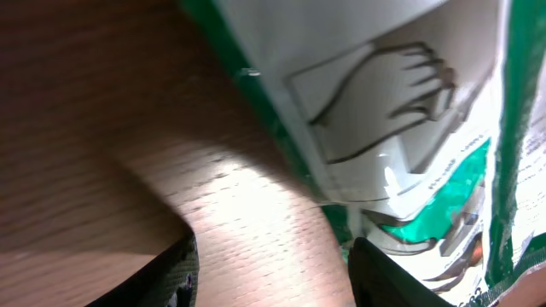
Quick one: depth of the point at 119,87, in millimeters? 65
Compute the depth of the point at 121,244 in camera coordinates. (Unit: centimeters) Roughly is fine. 9
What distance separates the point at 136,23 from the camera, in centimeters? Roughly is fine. 6
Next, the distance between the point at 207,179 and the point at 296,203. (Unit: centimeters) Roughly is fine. 3
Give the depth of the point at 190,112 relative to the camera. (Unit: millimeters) 73
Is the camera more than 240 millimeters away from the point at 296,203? No
